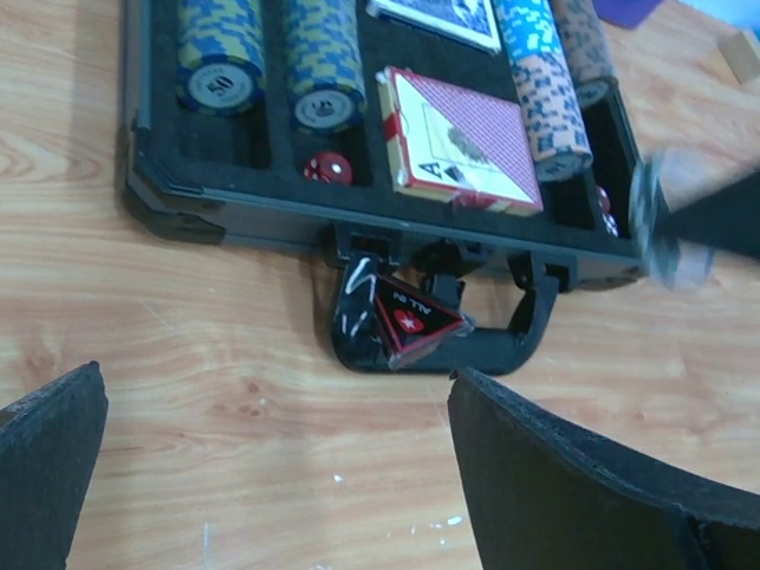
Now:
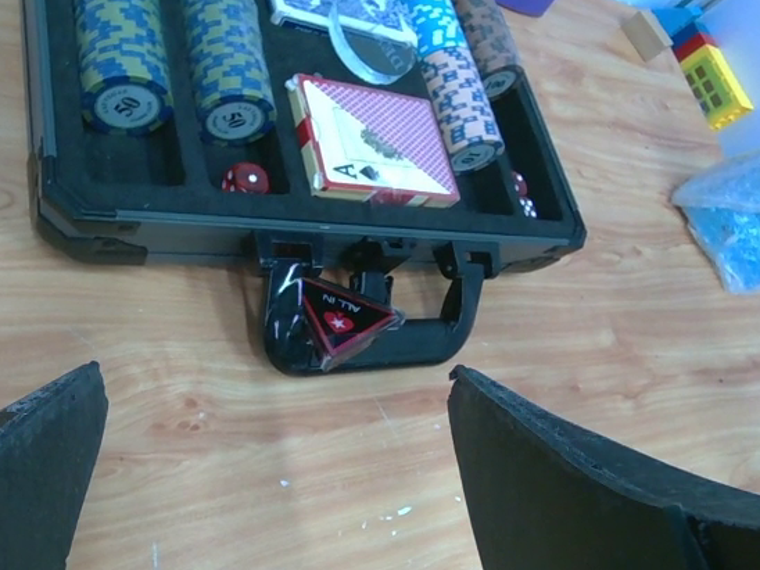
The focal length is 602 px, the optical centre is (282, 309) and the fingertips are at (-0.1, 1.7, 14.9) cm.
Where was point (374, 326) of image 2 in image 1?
[443, 330]
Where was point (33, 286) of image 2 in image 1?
[111, 256]
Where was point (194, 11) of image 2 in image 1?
out of view
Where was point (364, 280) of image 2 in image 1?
[435, 283]
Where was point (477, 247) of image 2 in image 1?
[555, 260]
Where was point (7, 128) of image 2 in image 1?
[98, 98]
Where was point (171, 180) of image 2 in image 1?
[256, 163]
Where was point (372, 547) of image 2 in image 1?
[419, 553]
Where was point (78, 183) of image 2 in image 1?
[168, 158]
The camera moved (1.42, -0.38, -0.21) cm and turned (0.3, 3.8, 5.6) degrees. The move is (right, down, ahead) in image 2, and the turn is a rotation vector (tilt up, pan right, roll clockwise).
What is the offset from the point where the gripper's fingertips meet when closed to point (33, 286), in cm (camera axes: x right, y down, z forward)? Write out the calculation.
Match in image 1: (111, 256)
Lens distortion: small
With the camera's turn undone = (111, 256) rotated by (-0.3, -3.8, -5.6) degrees = (63, 277)
Disparity in x = 63 - 33 = 30 px
Pixels from centre = 63 - 282 = -219 px
Depth = (focal length × move right - pixels from centre × move ahead) / disparity = (602 × 1.42 - (-219) × (-0.21)) / 30 = (854.84 - 45.99) / 30 = 808.85 / 30 = 27.0 cm
Right of the camera = (x - centre x) × depth / focal length = (33 - 282) × 27.0 / 602 = -11.2 cm
Down from the camera = (y - centre y) × depth / focal length = (286 - 309) × 27.0 / 602 = -1.0 cm
Offset = (right, down, depth) - fingertips = (-11.2, -1.0, 27.0) - (-0.1, 1.7, 14.9) = (-11.1, -2.7, 12.1) cm
Between the fingers? no
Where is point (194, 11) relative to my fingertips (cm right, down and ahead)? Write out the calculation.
Match in image 1: out of view, so can't triangulate
Estimated depth ≈ 28.4 cm
Right of the camera = (x - centre x) × depth / focal length = (194 - 282) × 28.4 / 602 = -4.2 cm
Down from the camera = (y - centre y) × depth / focal length = (11 - 309) × 28.4 / 602 = -14.1 cm
Offset = (right, down, depth) - fingertips = (-4.2, -14.1, 28.4) - (-0.1, 1.7, 14.9) = (-4.1, -15.8, 13.5) cm
Between the fingers? no
